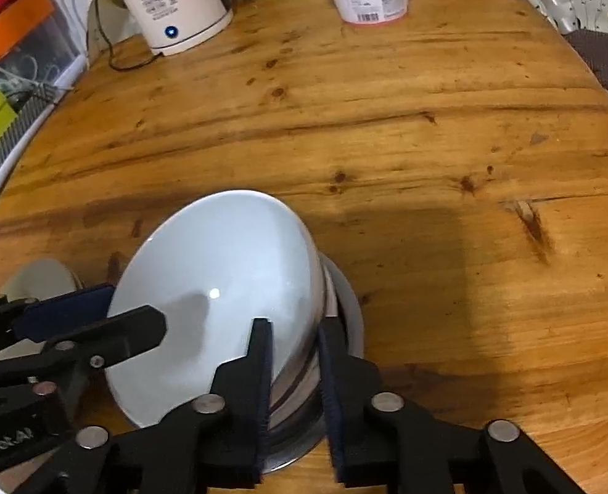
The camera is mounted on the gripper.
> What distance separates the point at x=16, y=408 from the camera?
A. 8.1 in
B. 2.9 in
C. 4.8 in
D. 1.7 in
B. 2.9 in
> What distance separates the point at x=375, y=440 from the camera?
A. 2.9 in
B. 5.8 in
A. 2.9 in
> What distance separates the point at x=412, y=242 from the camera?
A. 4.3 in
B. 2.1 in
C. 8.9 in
C. 8.9 in
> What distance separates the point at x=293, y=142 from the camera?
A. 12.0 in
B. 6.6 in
A. 12.0 in
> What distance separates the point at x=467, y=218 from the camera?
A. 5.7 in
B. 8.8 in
B. 8.8 in
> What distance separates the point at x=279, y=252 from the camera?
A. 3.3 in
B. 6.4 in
B. 6.4 in
